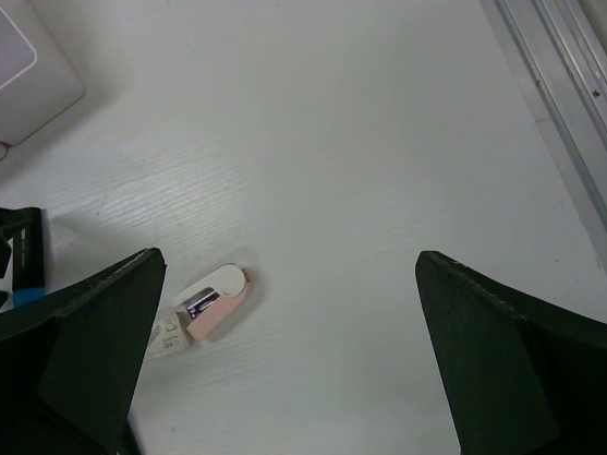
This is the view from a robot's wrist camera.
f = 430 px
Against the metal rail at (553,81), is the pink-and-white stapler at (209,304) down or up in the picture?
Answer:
Down.
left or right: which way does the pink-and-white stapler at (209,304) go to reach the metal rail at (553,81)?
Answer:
Right.
